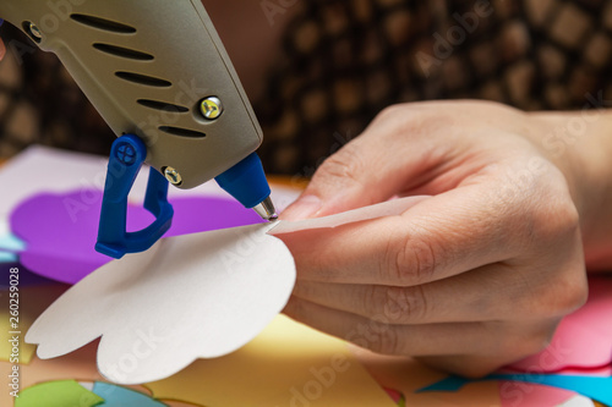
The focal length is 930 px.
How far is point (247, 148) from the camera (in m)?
0.24
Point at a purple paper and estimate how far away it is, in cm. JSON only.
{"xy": [78, 229], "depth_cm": 35.4}
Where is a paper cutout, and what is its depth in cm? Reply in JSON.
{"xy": [184, 326], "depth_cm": 24.3}
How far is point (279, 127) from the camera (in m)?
0.47
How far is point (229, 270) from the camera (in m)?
0.26
